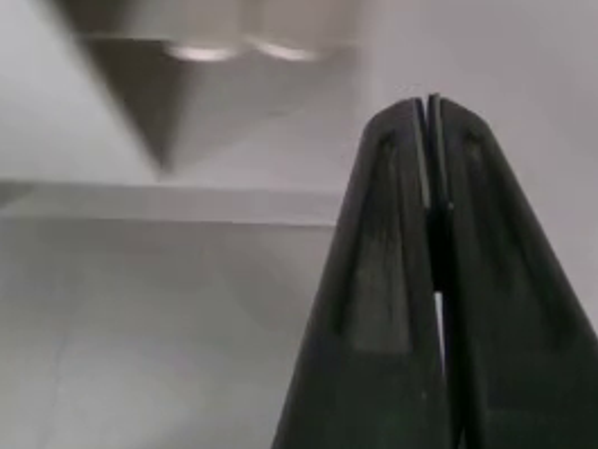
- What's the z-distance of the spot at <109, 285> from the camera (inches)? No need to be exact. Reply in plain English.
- In camera coordinates, the spot at <109, 285> has a depth of 43 in.
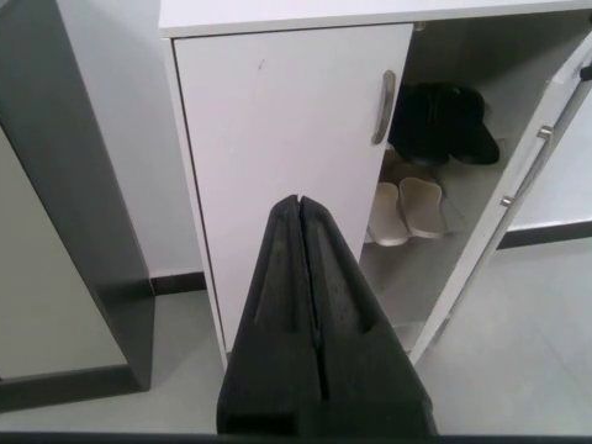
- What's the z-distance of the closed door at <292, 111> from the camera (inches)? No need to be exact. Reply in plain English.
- In camera coordinates, the closed door at <292, 111> has a depth of 18 in.
